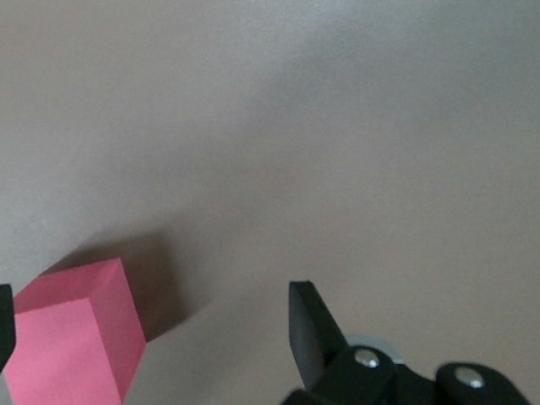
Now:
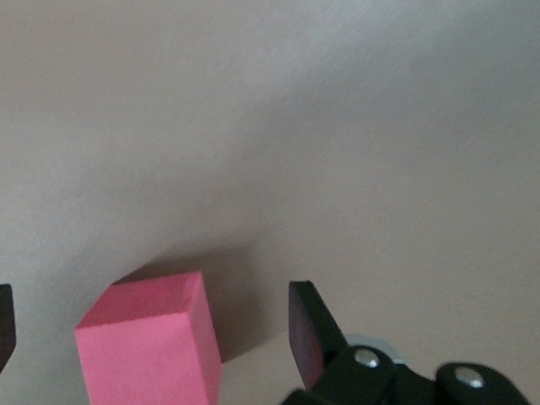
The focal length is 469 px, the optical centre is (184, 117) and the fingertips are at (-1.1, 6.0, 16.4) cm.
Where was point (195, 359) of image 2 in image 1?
[99, 341]
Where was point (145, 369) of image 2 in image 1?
[56, 353]
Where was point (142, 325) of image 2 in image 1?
[50, 312]
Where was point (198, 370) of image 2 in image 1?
[103, 349]
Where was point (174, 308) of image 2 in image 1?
[81, 296]
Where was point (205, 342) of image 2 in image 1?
[119, 325]
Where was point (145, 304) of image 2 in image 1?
[60, 292]
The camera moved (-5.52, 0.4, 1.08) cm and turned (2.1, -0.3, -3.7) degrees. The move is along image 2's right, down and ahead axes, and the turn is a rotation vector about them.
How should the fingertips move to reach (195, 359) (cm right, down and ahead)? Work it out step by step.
In image 1: (99, 341)
Lens distortion: small
With the camera's turn undone = (99, 341) rotated by (-2.1, 0.3, 3.7) degrees = (85, 356)
Disparity in x = 85 - 195 = -110 px
Pixels from centre = 85 - 184 = -99 px
Depth = (focal length * move right - pixels from centre * move ahead) / disparity = (469 * (-5.52) - (-99) * 1.08) / (-110) = (-2588.88 - (-106.92)) / (-110) = -2481.96 / (-110) = 22.6 cm
Right of the camera = (x - centre x) * depth / focal length = (195 - 184) * 22.6 / 469 = 0.5 cm
Down from the camera = (y - centre y) * depth / focal length = (359 - 117) * 22.6 / 469 = 11.7 cm
Offset = (right, down, depth) - fingertips = (0.5, 11.7, 22.6) - (-1.1, 6.0, 16.4) = (1.6, 5.7, 6.2) cm
If I closed now, would that point be between the fingertips? no
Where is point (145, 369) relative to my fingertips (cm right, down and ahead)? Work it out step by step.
In image 1: (56, 353)
Lens distortion: small
With the camera's turn undone = (56, 353) rotated by (-2.1, 0.3, 3.7) degrees = (40, 366)
Disparity in x = 40 - 145 = -105 px
Pixels from centre = 40 - 184 = -144 px
Depth = (focal length * move right - pixels from centre * move ahead) / disparity = (469 * (-5.52) - (-144) * 1.08) / (-105) = (-2588.88 - (-155.52)) / (-105) = -2433.36 / (-105) = 23.2 cm
Right of the camera = (x - centre x) * depth / focal length = (145 - 184) * 23.2 / 469 = -1.9 cm
Down from the camera = (y - centre y) * depth / focal length = (369 - 117) * 23.2 / 469 = 12.5 cm
Offset = (right, down, depth) - fingertips = (-1.9, 12.5, 23.2) - (-1.1, 6.0, 16.4) = (-0.8, 6.5, 6.8) cm
If I closed now, would that point be between the fingertips? no
